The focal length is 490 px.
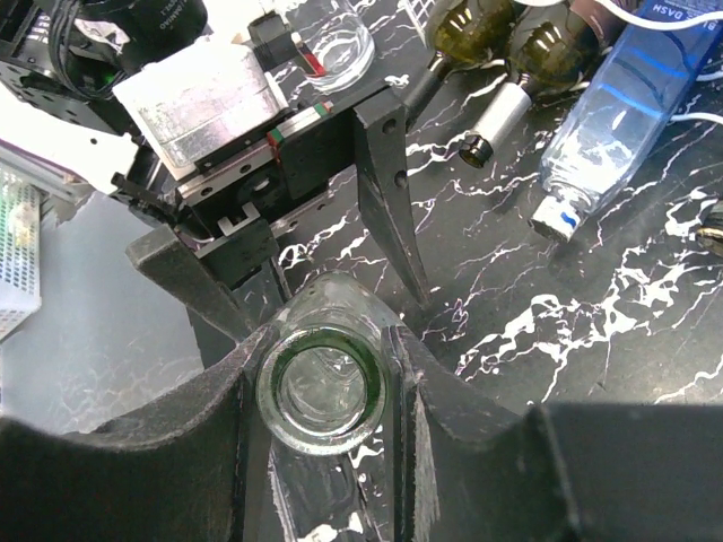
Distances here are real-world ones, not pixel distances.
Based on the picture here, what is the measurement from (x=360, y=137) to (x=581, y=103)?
21.0cm

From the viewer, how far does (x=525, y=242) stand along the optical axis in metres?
0.41

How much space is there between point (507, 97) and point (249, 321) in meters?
0.29

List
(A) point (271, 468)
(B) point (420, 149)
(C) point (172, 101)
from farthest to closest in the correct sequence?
(B) point (420, 149)
(A) point (271, 468)
(C) point (172, 101)

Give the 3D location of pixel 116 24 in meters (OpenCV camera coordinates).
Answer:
(-0.104, -0.105, 0.206)

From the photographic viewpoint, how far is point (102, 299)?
0.69 meters

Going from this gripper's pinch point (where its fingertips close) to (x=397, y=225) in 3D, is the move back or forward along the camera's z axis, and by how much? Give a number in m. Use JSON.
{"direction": "forward", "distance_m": 0.111}

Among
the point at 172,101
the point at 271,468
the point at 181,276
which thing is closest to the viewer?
the point at 172,101

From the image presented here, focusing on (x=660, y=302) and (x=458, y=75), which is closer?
(x=660, y=302)

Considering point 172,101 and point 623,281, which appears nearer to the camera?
point 172,101

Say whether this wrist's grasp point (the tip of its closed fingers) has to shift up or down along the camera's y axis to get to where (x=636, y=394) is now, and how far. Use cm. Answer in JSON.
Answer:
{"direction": "down", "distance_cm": 6.6}

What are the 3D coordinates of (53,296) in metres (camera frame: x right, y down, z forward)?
(-0.480, 0.039, 0.753)

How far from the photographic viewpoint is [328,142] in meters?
0.23

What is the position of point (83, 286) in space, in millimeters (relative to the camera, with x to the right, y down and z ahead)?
(-416, 23, 724)

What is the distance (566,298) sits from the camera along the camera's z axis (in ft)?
1.25

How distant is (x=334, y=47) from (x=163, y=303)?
1.279 ft

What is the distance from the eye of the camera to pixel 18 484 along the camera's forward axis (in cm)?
3.6

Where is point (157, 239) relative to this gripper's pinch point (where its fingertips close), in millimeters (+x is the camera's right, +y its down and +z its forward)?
(-77, -32, 56)

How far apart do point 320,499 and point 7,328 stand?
0.62 meters

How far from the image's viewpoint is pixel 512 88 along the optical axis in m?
0.41

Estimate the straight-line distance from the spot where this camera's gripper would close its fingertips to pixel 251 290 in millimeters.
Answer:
418

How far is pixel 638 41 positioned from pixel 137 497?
0.41 metres

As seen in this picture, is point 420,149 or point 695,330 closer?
point 695,330

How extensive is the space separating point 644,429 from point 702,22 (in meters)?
0.37

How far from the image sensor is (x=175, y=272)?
21.4cm

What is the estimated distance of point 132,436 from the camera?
0.209ft

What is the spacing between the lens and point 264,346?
12.2 cm
